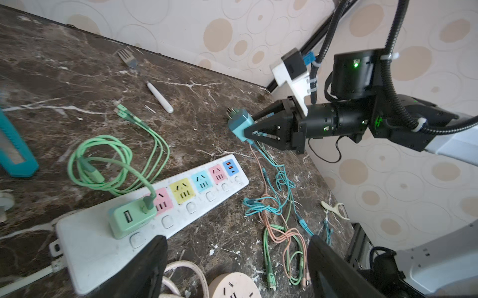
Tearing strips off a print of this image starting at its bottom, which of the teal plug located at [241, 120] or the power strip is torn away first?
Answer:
the power strip
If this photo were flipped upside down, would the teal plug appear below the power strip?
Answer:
yes
